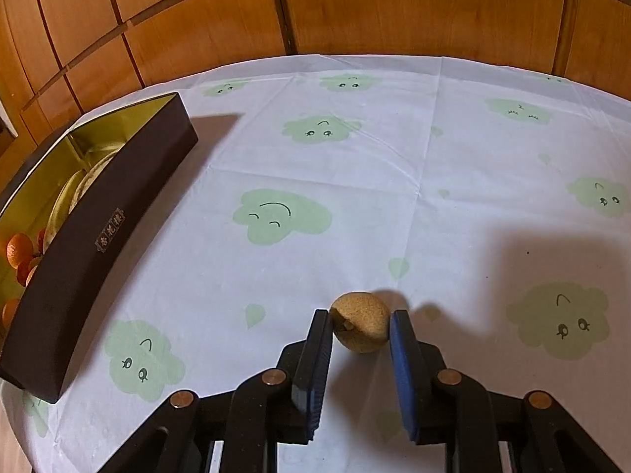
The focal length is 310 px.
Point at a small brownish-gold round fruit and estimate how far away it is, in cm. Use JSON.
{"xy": [360, 315], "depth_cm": 12.3}
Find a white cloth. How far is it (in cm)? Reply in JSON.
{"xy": [461, 181], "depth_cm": 19.6}
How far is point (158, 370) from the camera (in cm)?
12.5
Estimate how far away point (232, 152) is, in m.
0.239
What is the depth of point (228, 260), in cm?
16.8
